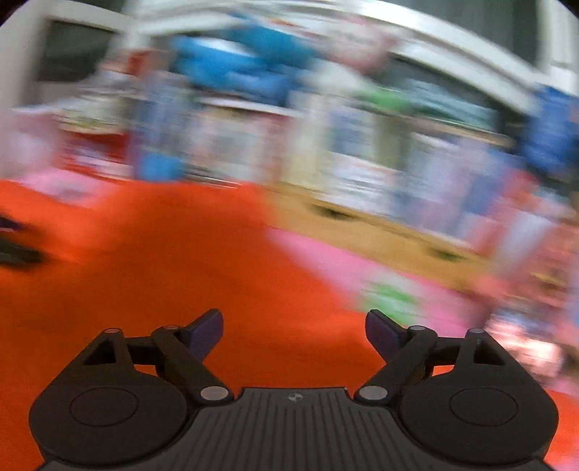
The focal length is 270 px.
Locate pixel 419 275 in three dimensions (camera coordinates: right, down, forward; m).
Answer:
(0.241, 0.051, 0.488)

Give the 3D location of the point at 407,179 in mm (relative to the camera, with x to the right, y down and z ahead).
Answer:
(220, -136, 488)

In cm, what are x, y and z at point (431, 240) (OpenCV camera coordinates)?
(26.3, -1.6, 47.8)

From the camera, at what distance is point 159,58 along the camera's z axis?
44.4 centimetres

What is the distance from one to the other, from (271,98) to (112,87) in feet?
1.29

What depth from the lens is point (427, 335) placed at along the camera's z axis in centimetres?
8.5

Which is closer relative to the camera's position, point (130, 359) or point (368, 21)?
point (130, 359)

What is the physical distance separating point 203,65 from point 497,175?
665 mm

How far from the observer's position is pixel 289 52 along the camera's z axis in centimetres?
44.5

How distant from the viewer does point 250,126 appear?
0.53 meters

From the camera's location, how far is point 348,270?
1.453 feet

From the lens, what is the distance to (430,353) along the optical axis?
2.94 inches

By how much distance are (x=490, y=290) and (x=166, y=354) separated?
19.22 inches

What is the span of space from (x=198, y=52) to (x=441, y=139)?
539mm

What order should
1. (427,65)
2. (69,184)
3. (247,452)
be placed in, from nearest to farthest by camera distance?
(247,452) → (69,184) → (427,65)

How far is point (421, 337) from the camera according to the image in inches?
3.31

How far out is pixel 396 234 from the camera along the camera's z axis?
488 mm

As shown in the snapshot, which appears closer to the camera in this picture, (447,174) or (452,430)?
(452,430)

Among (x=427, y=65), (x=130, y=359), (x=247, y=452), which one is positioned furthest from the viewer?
(x=427, y=65)

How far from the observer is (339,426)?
46 mm

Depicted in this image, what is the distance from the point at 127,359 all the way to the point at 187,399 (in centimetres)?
2.5

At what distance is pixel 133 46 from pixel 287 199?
0.58 m

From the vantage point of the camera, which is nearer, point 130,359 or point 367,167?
point 130,359
